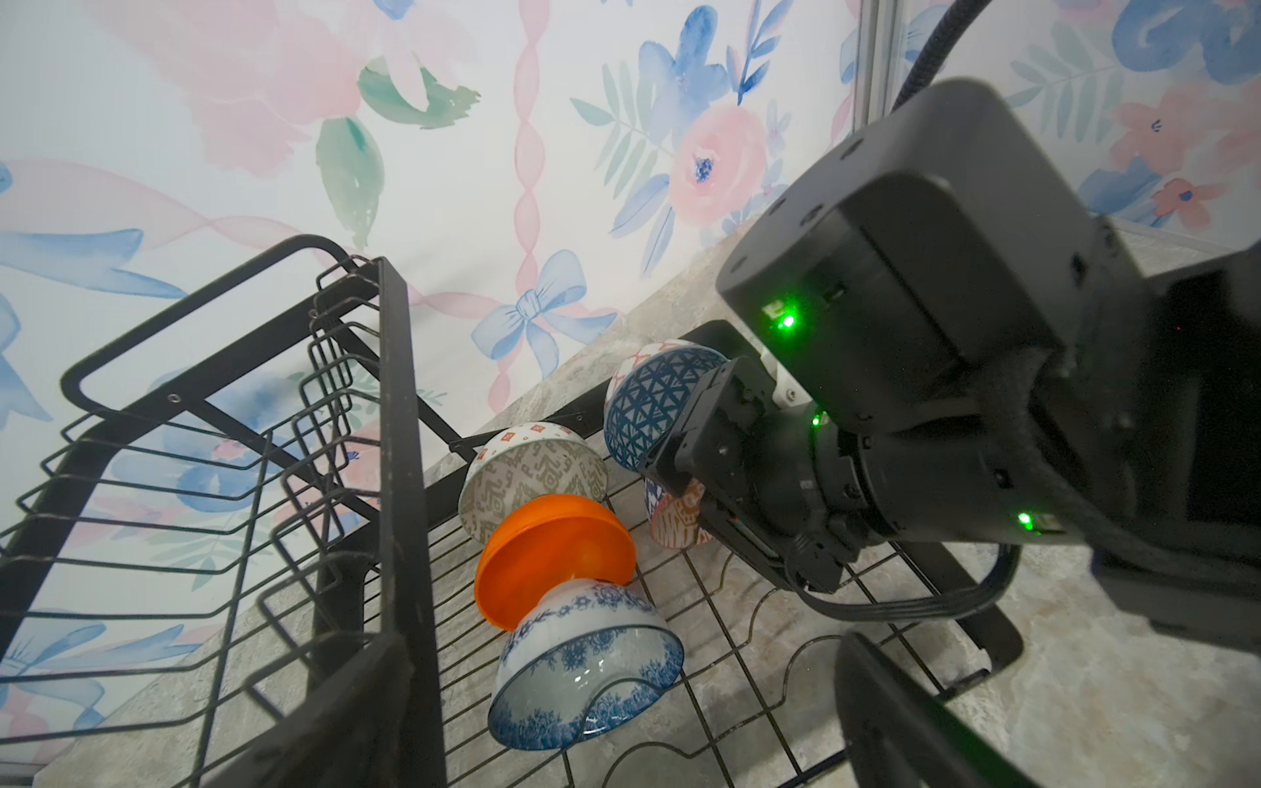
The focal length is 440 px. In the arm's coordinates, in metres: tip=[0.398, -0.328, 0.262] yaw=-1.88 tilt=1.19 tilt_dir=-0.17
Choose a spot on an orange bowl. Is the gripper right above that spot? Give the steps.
Orange bowl: pixel (553, 553)
Going straight down, the gripper lands at: (746, 756)
Error right in the picture ≈ -0.099 m
Error up in the picture ≈ 0.101 m
Picture right, in the arm's axes = (cos(yaw), sin(yaw)) = (cos(-1.88), sin(-1.88)) = (-0.304, -0.953)
Picture up, in the arm's axes = (-sin(yaw), cos(yaw)) = (0.953, -0.304)
Move = error right · picture right + error up · picture up = -0.099 · (-0.304, -0.953) + 0.101 · (0.953, -0.304) = (0.126, 0.064) m
Target = tip + move = (0.398, -0.328) + (0.126, 0.064) = (0.524, -0.264) m
Distance to move = √(0.126² + 0.064²) = 0.141 m
Lined up (within 0.02 m)? 0.141 ≥ 0.02, so no
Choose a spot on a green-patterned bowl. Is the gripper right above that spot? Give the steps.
Green-patterned bowl: pixel (533, 477)
Going straight down, the gripper lands at: (746, 756)
Error right in the picture ≈ -0.114 m
Error up in the picture ≈ 0.151 m
Picture right, in the arm's axes = (cos(yaw), sin(yaw)) = (cos(-1.88), sin(-1.88)) = (-0.304, -0.953)
Picture up, in the arm's axes = (-sin(yaw), cos(yaw)) = (0.953, -0.304)
Move = error right · picture right + error up · picture up = -0.114 · (-0.304, -0.953) + 0.151 · (0.953, -0.304) = (0.179, 0.063) m
Target = tip + move = (0.398, -0.328) + (0.179, 0.063) = (0.577, -0.265) m
Distance to move = √(0.179² + 0.063²) = 0.190 m
Lined up (within 0.02 m)? 0.190 ≥ 0.02, so no
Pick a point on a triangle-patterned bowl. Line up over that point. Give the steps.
Triangle-patterned bowl: pixel (649, 401)
Going straight down, the gripper lands at: (746, 756)
Error right in the picture ≈ -0.021 m
Error up in the picture ≈ 0.183 m
Picture right, in the arm's axes = (cos(yaw), sin(yaw)) = (cos(-1.88), sin(-1.88)) = (-0.304, -0.953)
Picture up, in the arm's axes = (-sin(yaw), cos(yaw)) = (0.953, -0.304)
Move = error right · picture right + error up · picture up = -0.021 · (-0.304, -0.953) + 0.183 · (0.953, -0.304) = (0.181, -0.036) m
Target = tip + move = (0.398, -0.328) + (0.181, -0.036) = (0.579, -0.364) m
Distance to move = √(0.181² + (-0.036)²) = 0.185 m
Lined up before the move (within 0.02 m)? 0.185 ≥ 0.02, so no
